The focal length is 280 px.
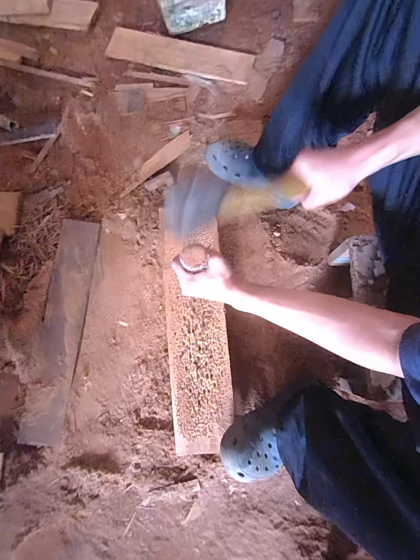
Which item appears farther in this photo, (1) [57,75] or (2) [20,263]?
(1) [57,75]

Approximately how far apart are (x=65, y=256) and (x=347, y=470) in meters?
0.67

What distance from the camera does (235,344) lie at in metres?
0.63

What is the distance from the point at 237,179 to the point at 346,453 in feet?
1.89

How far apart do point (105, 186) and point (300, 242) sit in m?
0.51

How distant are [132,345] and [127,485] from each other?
0.914 ft

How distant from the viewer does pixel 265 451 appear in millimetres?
485

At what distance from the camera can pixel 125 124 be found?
747mm

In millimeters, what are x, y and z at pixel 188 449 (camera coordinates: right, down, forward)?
(-41, 319, 524)

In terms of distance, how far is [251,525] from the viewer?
0.55 meters

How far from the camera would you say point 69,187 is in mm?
708

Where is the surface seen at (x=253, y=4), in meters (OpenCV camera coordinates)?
(0.128, -0.808, 0.813)

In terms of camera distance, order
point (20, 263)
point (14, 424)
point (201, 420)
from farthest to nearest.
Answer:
point (20, 263)
point (14, 424)
point (201, 420)

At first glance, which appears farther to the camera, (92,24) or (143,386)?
(92,24)

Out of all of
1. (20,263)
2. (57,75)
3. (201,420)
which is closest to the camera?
(201,420)

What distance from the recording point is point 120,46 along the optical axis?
781 mm

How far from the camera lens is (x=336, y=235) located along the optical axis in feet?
2.26

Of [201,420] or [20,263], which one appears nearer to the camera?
[201,420]

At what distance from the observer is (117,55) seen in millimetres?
785

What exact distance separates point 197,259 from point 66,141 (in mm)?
615

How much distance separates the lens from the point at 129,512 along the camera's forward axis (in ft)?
1.84

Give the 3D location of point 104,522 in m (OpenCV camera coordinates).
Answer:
(-0.213, 0.490, 0.559)

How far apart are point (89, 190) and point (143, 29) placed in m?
0.52
